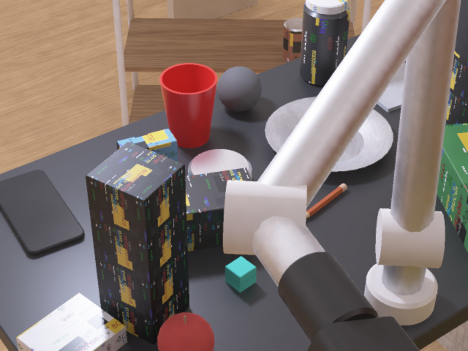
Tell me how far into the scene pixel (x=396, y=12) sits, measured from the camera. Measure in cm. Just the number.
86.4
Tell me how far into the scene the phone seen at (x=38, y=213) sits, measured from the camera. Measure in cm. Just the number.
120.9
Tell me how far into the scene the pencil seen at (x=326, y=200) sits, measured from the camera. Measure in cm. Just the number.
123.3
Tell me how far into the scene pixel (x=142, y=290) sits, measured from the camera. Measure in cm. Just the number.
100.1
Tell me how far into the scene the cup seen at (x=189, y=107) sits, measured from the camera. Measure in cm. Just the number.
128.0
